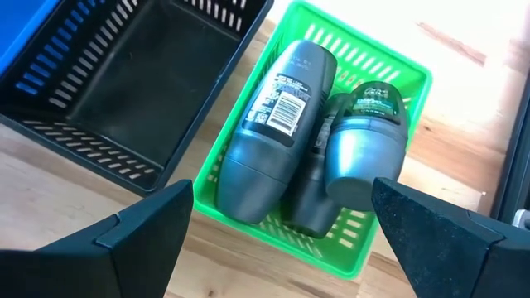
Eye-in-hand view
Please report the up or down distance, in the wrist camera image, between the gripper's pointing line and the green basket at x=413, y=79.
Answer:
You need 0.035 m up.
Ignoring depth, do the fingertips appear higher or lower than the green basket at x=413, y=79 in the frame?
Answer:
The fingertips are lower in the frame.
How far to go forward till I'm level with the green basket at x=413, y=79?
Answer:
Looks like 0.105 m.
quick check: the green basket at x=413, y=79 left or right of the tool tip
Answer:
Right, as far as I can tell.
